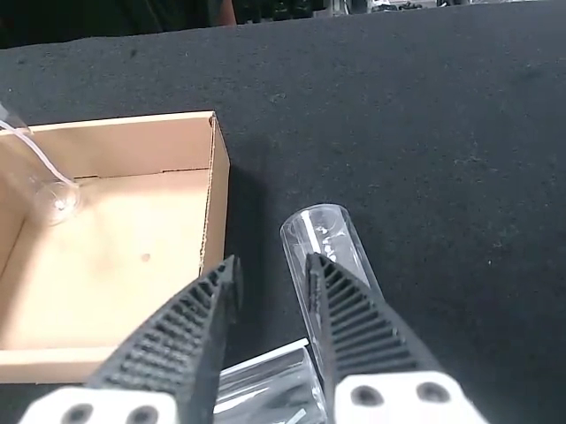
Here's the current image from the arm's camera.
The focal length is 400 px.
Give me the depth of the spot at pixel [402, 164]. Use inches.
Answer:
Approximately 10.7in
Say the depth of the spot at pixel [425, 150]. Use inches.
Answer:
Approximately 10.9in
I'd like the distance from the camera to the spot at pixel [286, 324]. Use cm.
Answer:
Approximately 22.5cm
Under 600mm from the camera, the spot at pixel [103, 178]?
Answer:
Yes
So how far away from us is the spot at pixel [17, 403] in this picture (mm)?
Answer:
Approximately 223mm
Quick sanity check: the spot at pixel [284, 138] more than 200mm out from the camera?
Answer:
Yes
